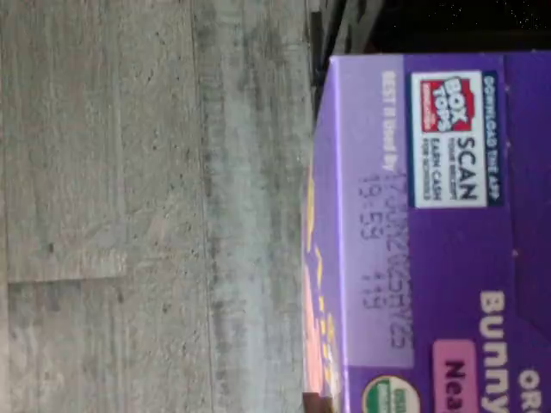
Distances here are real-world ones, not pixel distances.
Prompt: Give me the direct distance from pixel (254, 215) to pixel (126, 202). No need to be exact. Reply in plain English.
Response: I'd say 9 centimetres.

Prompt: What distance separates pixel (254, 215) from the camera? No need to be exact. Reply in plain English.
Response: Approximately 38 centimetres.

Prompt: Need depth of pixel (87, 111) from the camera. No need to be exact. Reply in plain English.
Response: About 38 centimetres.

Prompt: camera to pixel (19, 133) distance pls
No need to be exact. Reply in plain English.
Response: Estimated at 38 centimetres.

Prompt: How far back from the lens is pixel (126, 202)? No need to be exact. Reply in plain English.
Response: Pixel (126, 202) sits about 38 centimetres away.

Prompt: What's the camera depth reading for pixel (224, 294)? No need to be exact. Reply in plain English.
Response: Its depth is about 38 centimetres.

